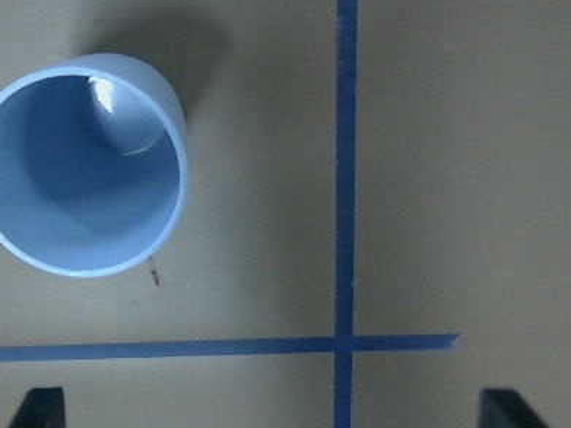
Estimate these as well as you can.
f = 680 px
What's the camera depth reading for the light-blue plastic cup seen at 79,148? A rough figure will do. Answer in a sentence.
The camera is separated from the light-blue plastic cup seen at 79,148 by 13 inches.

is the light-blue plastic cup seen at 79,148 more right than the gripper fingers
No.

